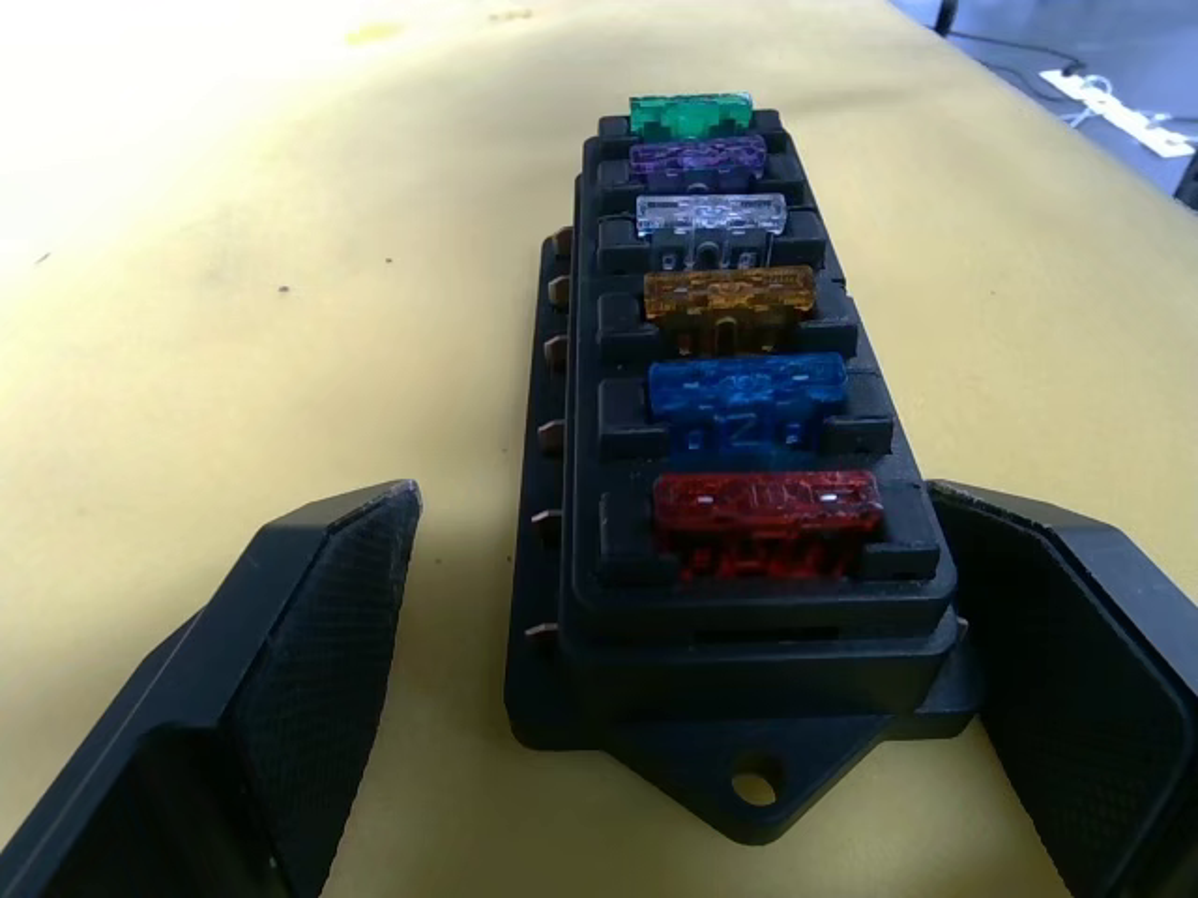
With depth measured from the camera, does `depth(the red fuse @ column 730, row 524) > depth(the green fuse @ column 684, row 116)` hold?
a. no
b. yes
a
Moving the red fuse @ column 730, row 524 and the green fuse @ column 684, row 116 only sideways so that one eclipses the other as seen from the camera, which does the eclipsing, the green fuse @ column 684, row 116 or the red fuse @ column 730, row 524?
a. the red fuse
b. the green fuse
a
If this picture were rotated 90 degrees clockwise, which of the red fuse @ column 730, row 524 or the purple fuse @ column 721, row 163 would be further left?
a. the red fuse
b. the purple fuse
a
